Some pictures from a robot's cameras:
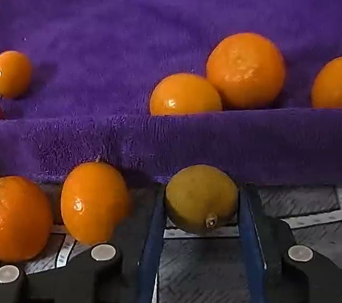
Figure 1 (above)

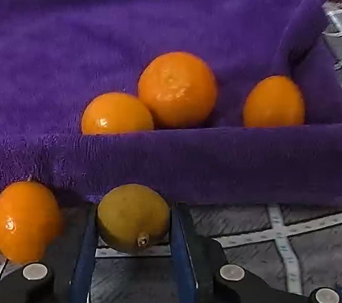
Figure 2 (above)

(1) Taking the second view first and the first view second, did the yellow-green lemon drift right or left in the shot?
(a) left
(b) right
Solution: b
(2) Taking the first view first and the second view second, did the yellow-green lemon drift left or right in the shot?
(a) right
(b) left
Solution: b
